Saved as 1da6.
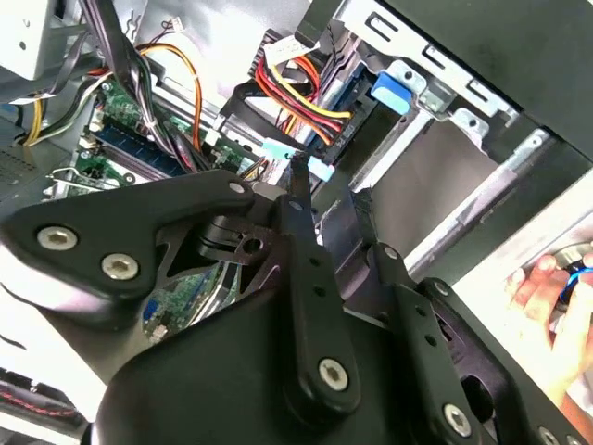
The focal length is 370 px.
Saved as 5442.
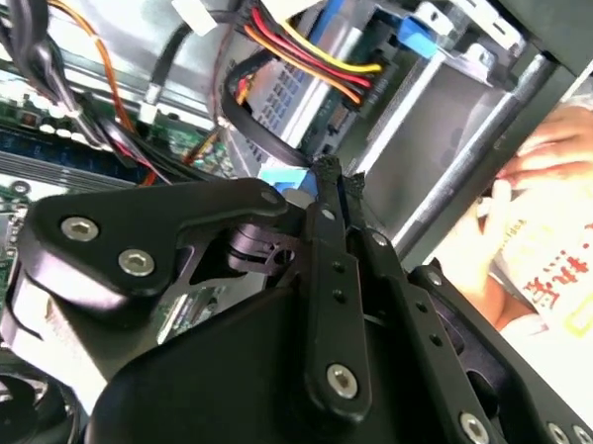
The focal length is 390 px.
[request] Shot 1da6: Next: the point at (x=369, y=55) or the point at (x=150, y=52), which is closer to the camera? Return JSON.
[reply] {"answer": "point at (x=369, y=55)"}
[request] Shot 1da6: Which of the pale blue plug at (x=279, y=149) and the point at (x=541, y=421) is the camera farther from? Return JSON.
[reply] {"answer": "pale blue plug at (x=279, y=149)"}
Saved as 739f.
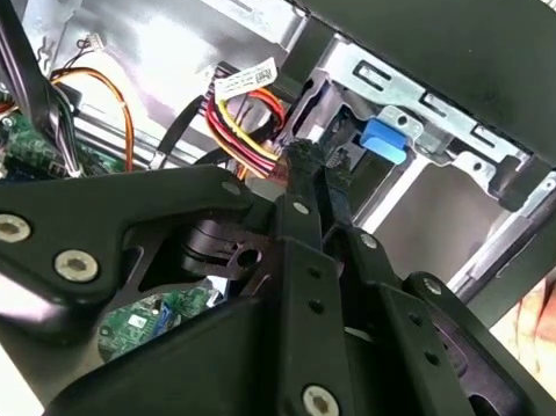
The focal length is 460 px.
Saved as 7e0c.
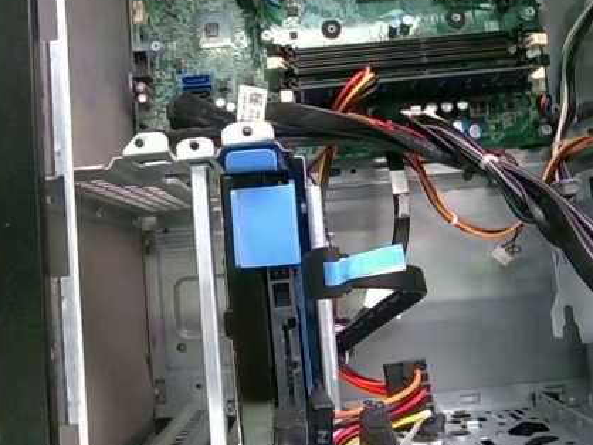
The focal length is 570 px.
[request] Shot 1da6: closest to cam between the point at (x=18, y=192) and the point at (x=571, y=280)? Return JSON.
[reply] {"answer": "point at (x=18, y=192)"}
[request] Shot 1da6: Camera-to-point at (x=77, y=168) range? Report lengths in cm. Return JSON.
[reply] {"answer_cm": 34.3}
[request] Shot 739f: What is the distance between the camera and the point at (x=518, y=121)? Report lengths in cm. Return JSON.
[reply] {"answer_cm": 14.7}
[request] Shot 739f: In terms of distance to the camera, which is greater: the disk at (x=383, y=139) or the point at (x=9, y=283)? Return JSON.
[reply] {"answer": "disk at (x=383, y=139)"}
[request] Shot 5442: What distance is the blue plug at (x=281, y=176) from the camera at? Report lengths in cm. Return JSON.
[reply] {"answer_cm": 18.1}
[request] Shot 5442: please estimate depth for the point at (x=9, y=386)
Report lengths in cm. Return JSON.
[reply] {"answer_cm": 31.3}
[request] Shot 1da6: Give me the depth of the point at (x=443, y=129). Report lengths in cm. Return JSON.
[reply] {"answer_cm": 26.9}
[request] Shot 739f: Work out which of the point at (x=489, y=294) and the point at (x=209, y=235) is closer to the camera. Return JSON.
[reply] {"answer": "point at (x=209, y=235)"}
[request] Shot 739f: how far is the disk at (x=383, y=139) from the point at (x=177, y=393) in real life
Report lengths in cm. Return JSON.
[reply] {"answer_cm": 11.9}
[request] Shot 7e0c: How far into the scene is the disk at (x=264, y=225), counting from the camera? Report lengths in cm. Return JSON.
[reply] {"answer_cm": 18.4}
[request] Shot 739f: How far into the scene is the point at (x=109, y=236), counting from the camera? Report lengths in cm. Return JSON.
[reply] {"answer_cm": 7.9}
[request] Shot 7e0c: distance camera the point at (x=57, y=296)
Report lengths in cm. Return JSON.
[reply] {"answer_cm": 17.2}
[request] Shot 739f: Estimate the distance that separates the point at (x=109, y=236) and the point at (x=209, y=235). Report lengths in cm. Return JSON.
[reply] {"answer_cm": 3.3}
